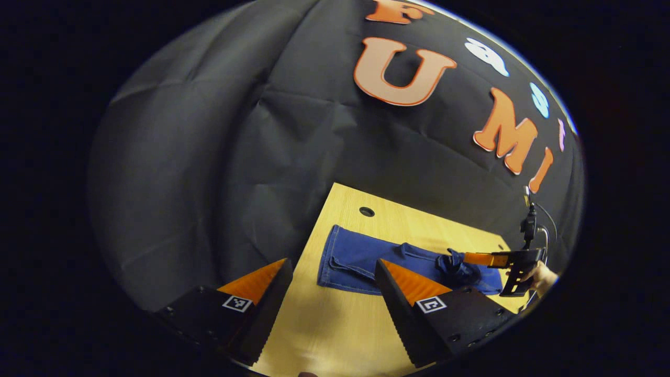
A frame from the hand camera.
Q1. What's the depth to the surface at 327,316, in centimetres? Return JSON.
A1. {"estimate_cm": 20.7}

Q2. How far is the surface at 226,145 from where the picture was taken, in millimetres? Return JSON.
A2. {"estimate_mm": 449}

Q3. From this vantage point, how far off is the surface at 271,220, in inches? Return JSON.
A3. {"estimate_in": 26.1}

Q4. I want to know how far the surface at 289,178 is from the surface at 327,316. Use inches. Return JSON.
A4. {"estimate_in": 21.4}

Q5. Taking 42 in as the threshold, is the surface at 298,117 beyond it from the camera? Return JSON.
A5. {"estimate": false}

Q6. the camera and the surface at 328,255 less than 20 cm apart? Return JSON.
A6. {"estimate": false}

